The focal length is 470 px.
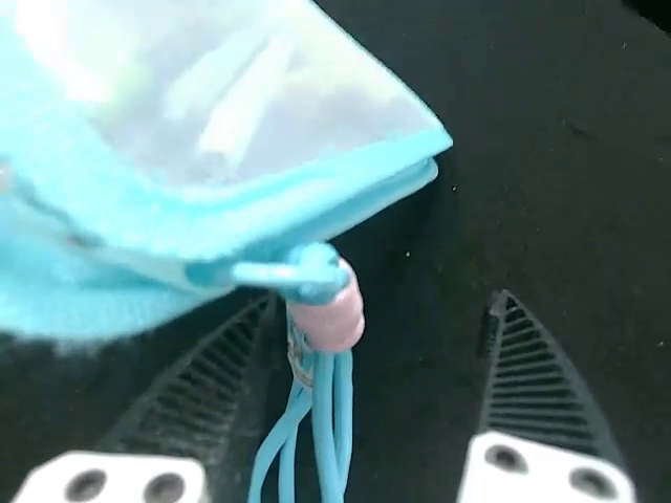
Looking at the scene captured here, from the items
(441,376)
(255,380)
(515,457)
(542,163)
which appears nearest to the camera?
(515,457)

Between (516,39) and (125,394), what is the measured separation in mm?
291

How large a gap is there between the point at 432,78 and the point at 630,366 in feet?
0.578

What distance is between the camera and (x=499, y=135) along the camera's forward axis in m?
0.258

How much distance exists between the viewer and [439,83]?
26.8 cm

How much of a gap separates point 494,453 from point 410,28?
263mm

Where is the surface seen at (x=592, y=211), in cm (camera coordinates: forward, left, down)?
(24.6, -13.6, -1.8)

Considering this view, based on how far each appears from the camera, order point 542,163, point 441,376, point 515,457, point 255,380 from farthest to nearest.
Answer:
point 542,163 → point 441,376 → point 255,380 → point 515,457

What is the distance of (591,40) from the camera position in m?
0.311

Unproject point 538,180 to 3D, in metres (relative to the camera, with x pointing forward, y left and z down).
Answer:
(0.249, -0.109, -0.034)

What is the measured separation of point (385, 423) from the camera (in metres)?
0.181

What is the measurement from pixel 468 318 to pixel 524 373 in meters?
0.111

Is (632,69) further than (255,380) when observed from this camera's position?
Yes

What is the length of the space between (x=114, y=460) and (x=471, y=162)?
0.708ft

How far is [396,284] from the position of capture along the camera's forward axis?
0.682ft

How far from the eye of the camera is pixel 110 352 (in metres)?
0.175

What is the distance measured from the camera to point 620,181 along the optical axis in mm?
259

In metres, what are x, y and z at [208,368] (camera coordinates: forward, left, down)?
(0.100, 0.026, 0.026)

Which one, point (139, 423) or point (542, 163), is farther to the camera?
point (542, 163)

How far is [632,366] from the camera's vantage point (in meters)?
0.211

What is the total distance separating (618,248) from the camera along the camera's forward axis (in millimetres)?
238

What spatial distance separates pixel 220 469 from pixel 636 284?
0.225 meters

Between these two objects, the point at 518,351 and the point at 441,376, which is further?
the point at 441,376
